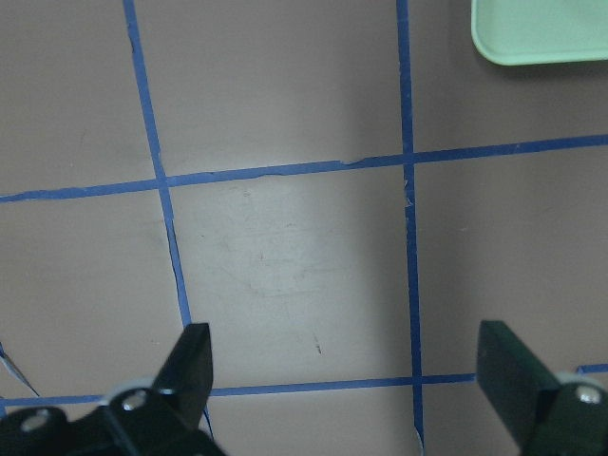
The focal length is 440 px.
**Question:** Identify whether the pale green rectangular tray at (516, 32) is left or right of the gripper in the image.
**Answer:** right

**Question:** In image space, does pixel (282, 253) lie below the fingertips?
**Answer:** no

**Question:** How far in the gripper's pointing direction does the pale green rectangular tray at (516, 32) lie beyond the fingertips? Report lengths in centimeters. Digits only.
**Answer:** 26.8

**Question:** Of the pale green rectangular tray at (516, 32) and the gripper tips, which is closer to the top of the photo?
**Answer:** the pale green rectangular tray at (516, 32)

